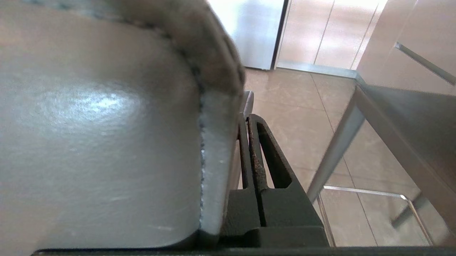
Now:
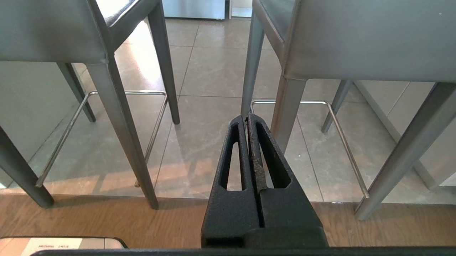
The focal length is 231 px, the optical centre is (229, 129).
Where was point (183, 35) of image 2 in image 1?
hidden
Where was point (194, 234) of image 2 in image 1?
out of view
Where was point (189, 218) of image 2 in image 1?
out of view
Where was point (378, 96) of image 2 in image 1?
out of view
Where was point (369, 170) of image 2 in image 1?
out of view
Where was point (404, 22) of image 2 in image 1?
out of view
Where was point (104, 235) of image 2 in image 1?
out of view
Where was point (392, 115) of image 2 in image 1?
out of view
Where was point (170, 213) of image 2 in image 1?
out of view
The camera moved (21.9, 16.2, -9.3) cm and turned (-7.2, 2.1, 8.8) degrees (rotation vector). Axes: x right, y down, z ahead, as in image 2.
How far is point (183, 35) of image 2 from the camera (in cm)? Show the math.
Same point in image 1: hidden, so can't triangulate
Depth by eye ≈ 177.0 cm
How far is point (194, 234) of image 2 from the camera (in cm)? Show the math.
Same point in image 1: out of view, so can't triangulate
Depth by eye ≈ 70.9 cm
